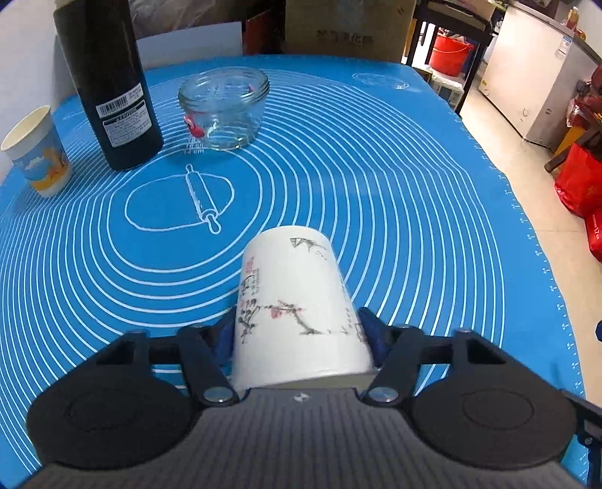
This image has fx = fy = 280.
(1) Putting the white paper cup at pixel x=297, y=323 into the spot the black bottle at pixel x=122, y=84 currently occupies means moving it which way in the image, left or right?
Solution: left
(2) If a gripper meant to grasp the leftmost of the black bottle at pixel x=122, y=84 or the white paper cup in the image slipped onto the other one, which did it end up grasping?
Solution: the white paper cup
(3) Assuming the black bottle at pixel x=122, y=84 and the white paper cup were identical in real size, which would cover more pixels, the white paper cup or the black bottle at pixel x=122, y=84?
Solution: the white paper cup
